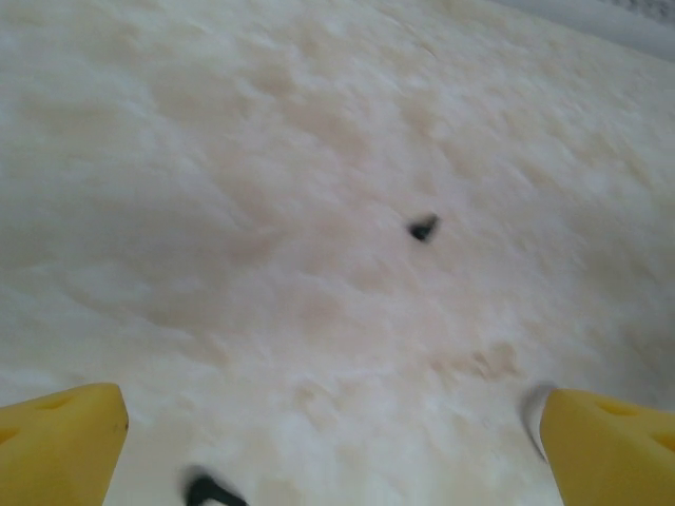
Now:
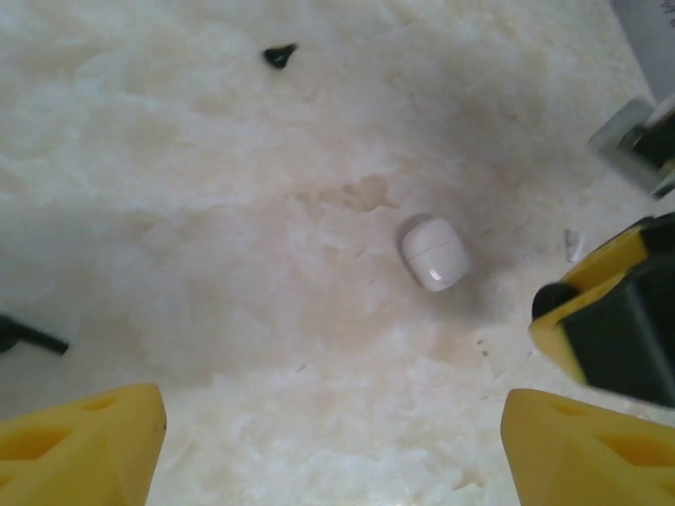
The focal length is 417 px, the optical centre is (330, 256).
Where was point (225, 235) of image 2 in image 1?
[370, 404]
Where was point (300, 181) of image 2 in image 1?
[435, 350]
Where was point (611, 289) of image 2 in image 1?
out of view
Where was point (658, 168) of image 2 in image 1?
out of view
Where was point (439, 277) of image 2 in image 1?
hidden
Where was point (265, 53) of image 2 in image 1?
[411, 228]
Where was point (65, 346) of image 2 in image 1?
[245, 504]
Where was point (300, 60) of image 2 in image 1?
[440, 230]
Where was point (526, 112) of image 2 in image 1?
[661, 264]
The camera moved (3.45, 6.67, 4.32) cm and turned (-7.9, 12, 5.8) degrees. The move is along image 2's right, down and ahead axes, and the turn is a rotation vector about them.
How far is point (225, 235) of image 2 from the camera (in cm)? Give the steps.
Same point in image 1: (370, 404)
Lens distortion: small
With the camera's turn undone = (370, 404) rotated by (7.9, -12, -5.8) degrees = (294, 341)
Disparity in y = 341 - 235 = 106 px
Pixels from centre = 341 - 256 = 85 px
Depth = (focal length * move down - pixels from centre * move ahead) / disparity = (417 * 6.67 - 85 * 4.32) / 106 = (2781.39 - 367.2) / 106 = 2414.19 / 106 = 22.8 cm
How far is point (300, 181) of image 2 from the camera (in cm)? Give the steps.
Same point in image 1: (435, 350)
Lens distortion: small
With the camera's turn undone = (435, 350) rotated by (7.9, -12, -5.8) degrees = (350, 283)
Disparity in y = 283 - 181 = 102 px
Pixels from centre = 283 - 256 = 27 px
Depth = (focal length * move down - pixels from centre * move ahead) / disparity = (417 * 6.67 - 27 * 4.32) / 102 = (2781.39 - 116.64) / 102 = 2664.75 / 102 = 26.1 cm
